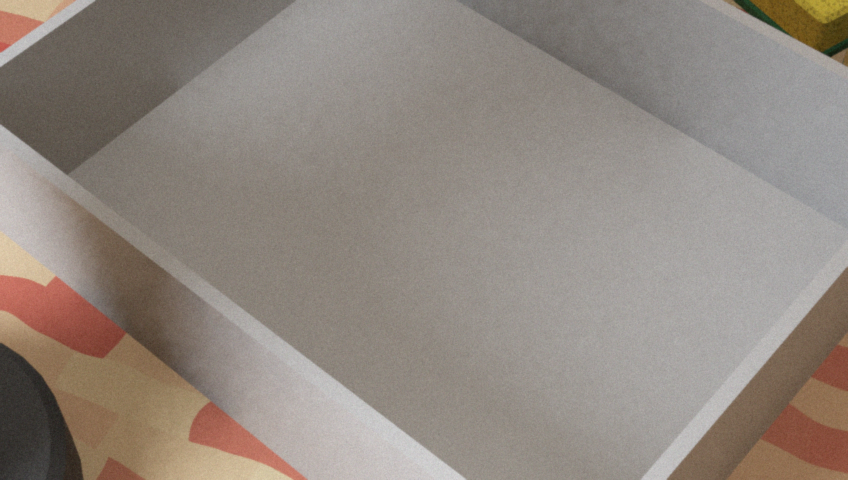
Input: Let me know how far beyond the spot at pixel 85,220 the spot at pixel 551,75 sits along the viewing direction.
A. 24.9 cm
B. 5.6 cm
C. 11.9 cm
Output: C
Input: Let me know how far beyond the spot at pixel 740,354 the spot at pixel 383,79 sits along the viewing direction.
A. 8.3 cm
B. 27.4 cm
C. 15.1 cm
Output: A
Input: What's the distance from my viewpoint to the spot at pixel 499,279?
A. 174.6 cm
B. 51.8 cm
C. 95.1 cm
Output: B
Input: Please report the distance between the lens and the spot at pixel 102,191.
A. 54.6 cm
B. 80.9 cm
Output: A
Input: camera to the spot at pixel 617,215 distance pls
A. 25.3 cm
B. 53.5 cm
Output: B
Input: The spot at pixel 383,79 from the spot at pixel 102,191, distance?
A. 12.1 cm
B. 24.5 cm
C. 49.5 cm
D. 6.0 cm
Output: A
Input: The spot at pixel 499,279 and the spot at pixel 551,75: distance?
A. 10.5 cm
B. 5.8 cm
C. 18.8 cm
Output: A
